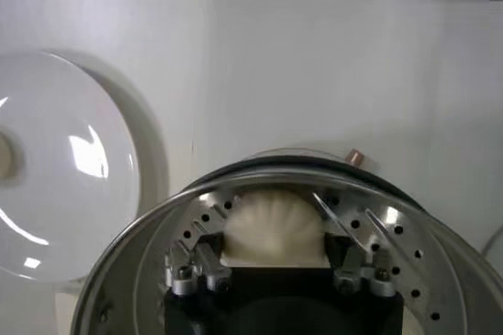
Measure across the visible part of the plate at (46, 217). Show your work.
Actual span ≈ 31.3 cm
Opposite edges: (52, 55), (52, 280)
Span in pixels = 280 − 55 = 225 px
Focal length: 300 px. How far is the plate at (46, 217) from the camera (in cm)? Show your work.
Distance = focal length × actual span ÷ span in pixels = 300 × 31.3 ÷ 225 = 41.7 cm
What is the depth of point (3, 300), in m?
0.478
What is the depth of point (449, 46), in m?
0.340
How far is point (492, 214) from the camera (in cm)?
36.1
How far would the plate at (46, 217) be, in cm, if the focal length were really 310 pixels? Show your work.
Distance = focal length × actual span ÷ span in pixels = 310 × 31.3 ÷ 225 = 43.1 cm
